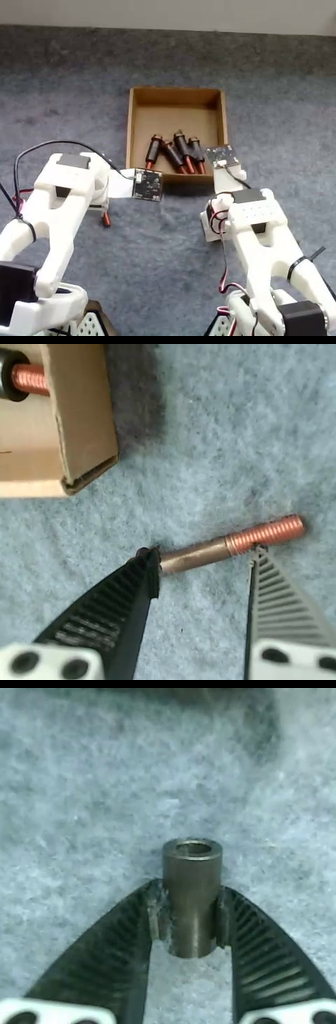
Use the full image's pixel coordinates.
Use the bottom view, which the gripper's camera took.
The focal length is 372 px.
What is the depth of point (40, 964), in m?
0.14
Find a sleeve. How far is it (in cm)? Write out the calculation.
Position in the image: (190, 896)
Edges: (189, 838), (189, 957)
Span in the image = 957 - 838 = 119 px
Real span ~ 3.7 cm
Distance = focal length * real span / span in the image = 372 * 3.7 / 119 = 11.6 cm
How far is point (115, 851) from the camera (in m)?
0.12
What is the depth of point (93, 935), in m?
0.10
